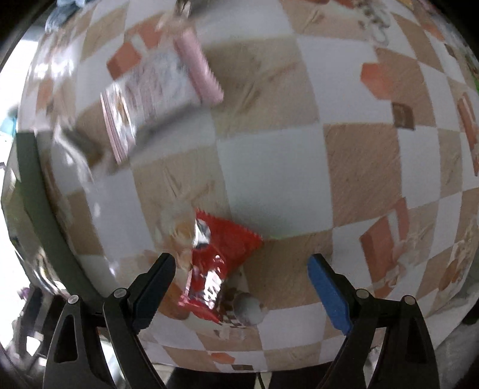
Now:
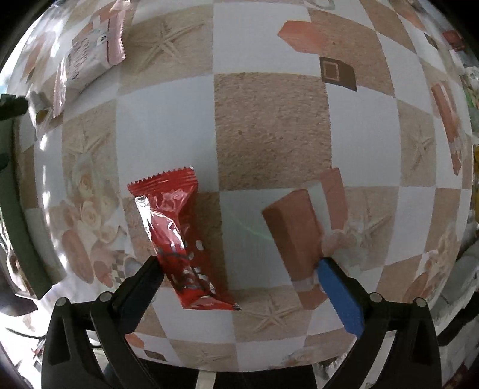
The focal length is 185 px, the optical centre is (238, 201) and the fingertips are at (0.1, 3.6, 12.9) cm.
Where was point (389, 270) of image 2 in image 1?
[431, 262]
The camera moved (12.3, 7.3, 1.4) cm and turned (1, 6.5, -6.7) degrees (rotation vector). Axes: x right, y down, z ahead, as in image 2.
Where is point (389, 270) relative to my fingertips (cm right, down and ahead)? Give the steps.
Same point in image 1: (431, 262)
Lens distortion: too large to triangulate
Estimated depth ≈ 13.5 cm
Right of the camera ≈ 15.9 cm
Down from the camera ≈ 7.3 cm
Offset = (right, down, depth) - fingertips = (15.9, 7.3, 13.5) - (0.1, 3.6, 12.9) = (15.8, 3.7, 0.6) cm
If I closed now, would that point be between the fingertips? no
